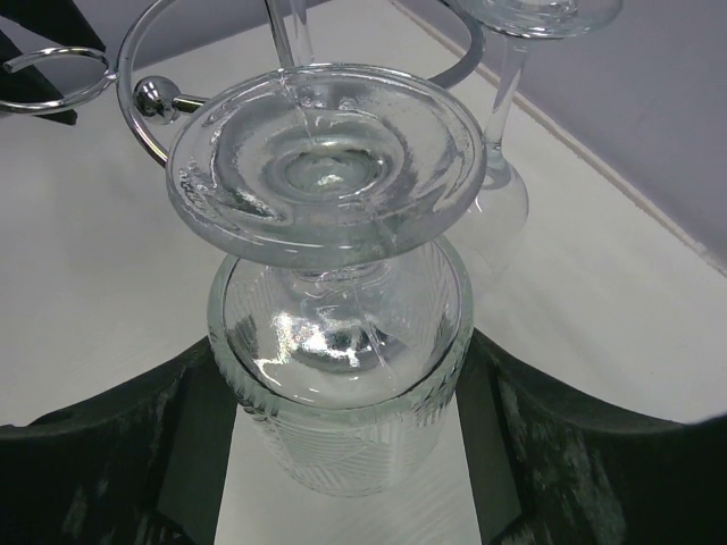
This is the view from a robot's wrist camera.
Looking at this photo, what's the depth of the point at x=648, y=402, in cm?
32

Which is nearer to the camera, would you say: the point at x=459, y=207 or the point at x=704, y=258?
point at x=459, y=207

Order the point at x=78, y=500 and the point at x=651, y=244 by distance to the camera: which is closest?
point at x=78, y=500

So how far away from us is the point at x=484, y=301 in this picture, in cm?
37

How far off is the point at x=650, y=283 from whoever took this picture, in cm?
37

